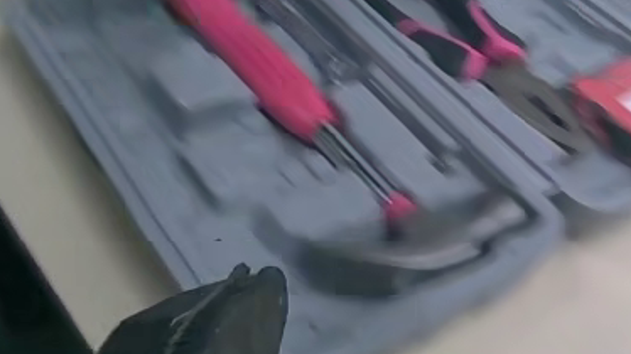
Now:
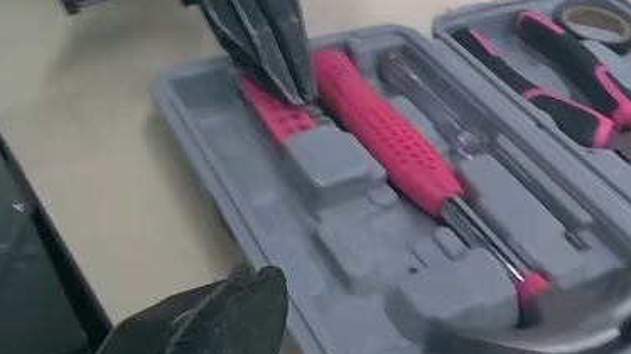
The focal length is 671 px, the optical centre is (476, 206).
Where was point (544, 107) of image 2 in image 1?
[417, 39]
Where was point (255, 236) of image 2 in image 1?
[118, 158]
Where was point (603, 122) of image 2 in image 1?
[474, 55]
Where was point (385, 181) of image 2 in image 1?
[255, 106]
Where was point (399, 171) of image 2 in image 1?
[269, 96]
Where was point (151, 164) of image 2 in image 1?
[2, 85]
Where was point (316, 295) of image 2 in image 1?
[182, 215]
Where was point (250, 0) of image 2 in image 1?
moved
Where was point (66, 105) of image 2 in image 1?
out of view
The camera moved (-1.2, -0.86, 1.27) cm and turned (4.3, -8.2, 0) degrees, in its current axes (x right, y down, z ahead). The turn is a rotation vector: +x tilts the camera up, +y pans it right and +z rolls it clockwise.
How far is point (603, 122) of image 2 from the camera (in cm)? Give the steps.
Same point in image 1: (474, 55)
Lens distortion: small
With the camera's turn undone = (474, 55) rotated by (-4.3, 8.2, 0) degrees = (570, 106)
Shift in x = 570 - 603 = -33 px
Pixels from centre = 570 - 476 = 94 px
Depth = (focal length · move right - pixels from centre · move ahead) / shift = (671 · (-1.2) - 94 · 1.27) / (-33) = (-805.2 - 119.38) / (-33) = -924.58 / (-33) = 28.0 cm
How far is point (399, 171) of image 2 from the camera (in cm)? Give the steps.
Same point in image 1: (269, 96)
Lens distortion: small
With the camera's turn undone = (269, 96) rotated by (-4.3, 8.2, 0) degrees = (372, 150)
Shift in x = 372 - 399 = -27 px
Pixels from centre = 372 - 476 = -104 px
Depth = (focal length · move right - pixels from centre · move ahead) / shift = (671 · (-1.2) - (-104) · 1.27) / (-27) = (-805.2 - (-132.08)) / (-27) = -673.12 / (-27) = 24.9 cm
